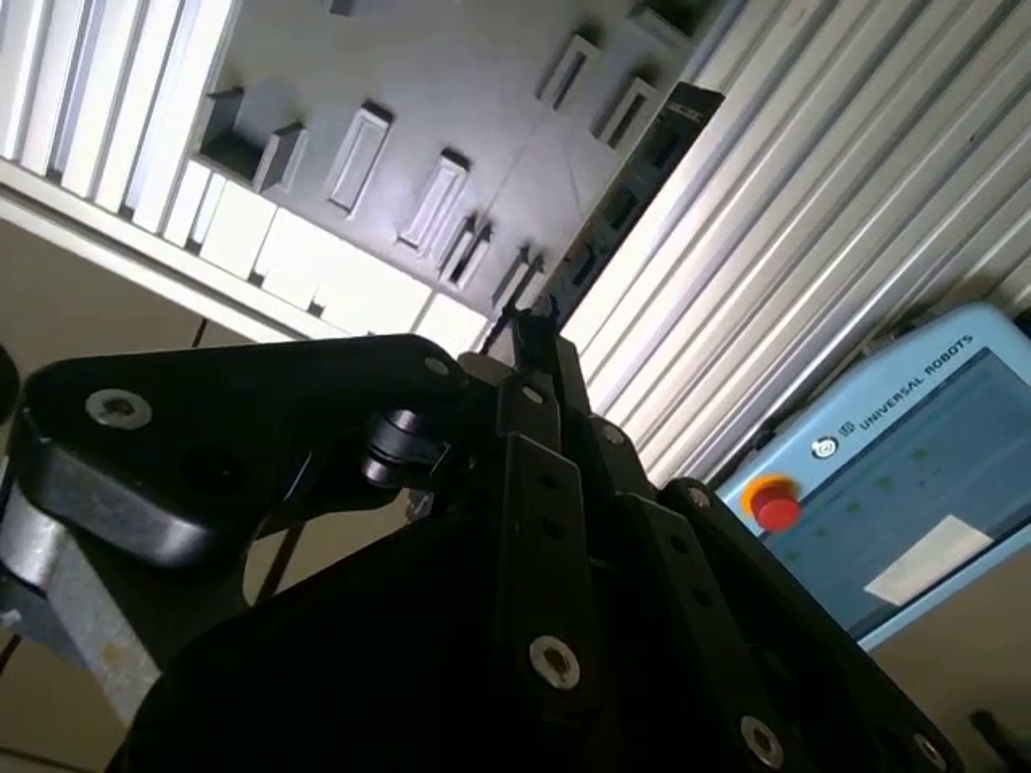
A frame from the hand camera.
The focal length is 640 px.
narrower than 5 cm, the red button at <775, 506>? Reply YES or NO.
YES
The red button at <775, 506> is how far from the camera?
40.3 cm
